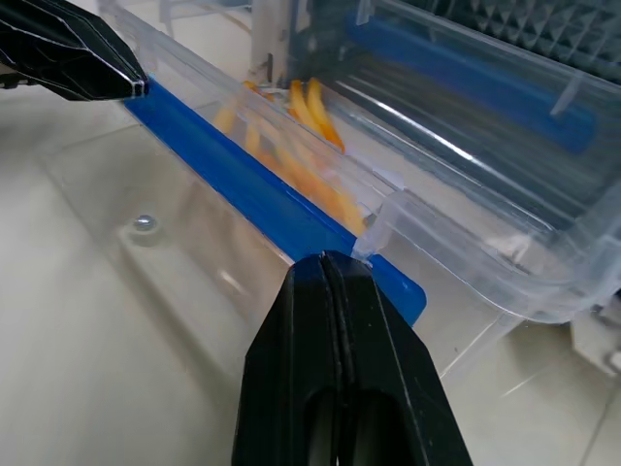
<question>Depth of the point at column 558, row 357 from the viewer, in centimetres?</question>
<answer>It's 18.2 centimetres away.</answer>
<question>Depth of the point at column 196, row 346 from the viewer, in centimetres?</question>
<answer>It's 17.4 centimetres away.</answer>
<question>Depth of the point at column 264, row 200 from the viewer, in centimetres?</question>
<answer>It's 12.0 centimetres away.</answer>
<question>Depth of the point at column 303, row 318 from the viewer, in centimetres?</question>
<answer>It's 6.6 centimetres away.</answer>
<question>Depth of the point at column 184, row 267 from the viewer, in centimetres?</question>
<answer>It's 20.2 centimetres away.</answer>
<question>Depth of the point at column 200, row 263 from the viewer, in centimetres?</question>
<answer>It's 20.3 centimetres away.</answer>
